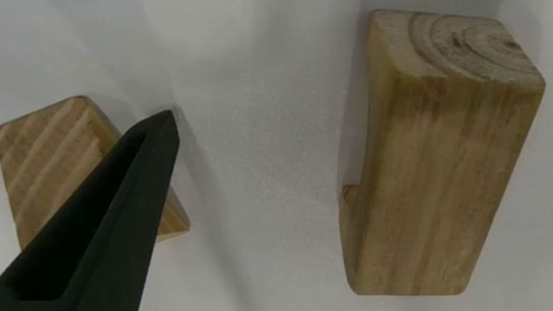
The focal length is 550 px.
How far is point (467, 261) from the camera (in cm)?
12.8
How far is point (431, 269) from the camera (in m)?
0.128
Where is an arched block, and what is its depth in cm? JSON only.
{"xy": [436, 154], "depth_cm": 10.7}
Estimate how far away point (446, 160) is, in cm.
10.8
